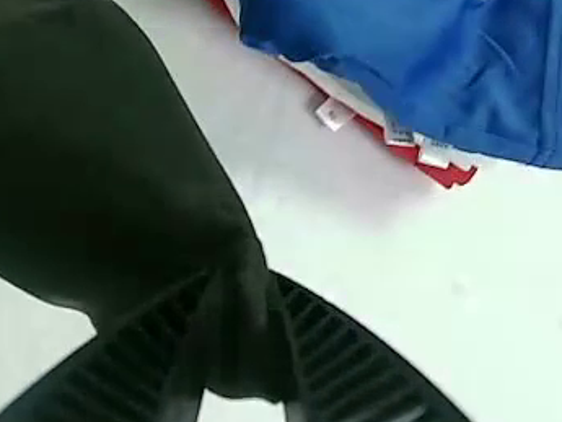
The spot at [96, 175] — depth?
15.2 centimeters
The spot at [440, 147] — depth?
30.0 centimeters
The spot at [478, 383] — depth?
36.1 centimeters
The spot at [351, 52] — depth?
24.3 centimeters
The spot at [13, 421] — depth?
9.5 centimeters
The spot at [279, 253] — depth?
32.5 centimeters
